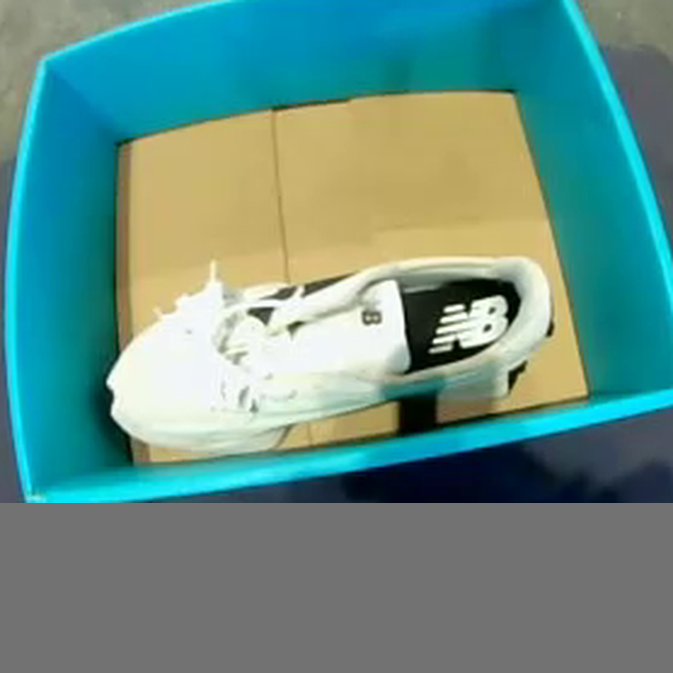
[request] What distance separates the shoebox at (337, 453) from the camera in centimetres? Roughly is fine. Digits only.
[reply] 22
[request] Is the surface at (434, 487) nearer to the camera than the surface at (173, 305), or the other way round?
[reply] surface at (434, 487)
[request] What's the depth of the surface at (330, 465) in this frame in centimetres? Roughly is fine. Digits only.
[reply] 21
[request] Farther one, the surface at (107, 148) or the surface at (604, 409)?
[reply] surface at (107, 148)
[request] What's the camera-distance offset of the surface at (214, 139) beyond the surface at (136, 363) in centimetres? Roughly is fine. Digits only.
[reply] 12
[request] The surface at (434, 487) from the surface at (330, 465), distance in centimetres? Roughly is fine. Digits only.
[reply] 15
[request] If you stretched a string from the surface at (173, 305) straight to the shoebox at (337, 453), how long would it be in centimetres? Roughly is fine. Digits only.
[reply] 22
